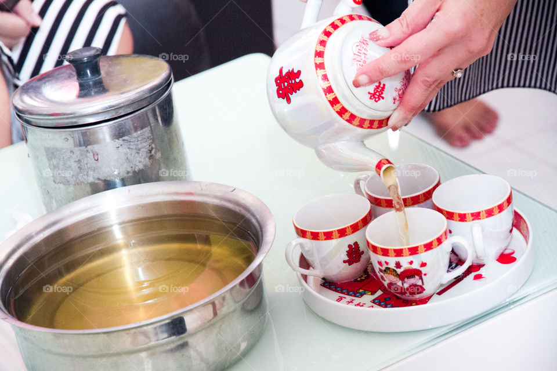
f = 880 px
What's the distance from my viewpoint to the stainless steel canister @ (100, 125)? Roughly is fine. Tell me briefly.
The estimated depth of the stainless steel canister @ (100, 125) from the camera is 75 cm.
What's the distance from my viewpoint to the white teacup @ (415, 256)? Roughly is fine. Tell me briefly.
The estimated depth of the white teacup @ (415, 256) from the camera is 64 cm.
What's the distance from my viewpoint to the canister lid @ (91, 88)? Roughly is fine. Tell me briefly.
The estimated depth of the canister lid @ (91, 88) from the camera is 77 cm.
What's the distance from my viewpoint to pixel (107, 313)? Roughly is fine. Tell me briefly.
The estimated depth of pixel (107, 313) from the camera is 66 cm.
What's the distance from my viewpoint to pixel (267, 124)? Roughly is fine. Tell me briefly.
The estimated depth of pixel (267, 124) from the camera is 101 cm.
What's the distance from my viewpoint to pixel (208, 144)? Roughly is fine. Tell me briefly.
The estimated depth of pixel (208, 144) from the camera is 100 cm.
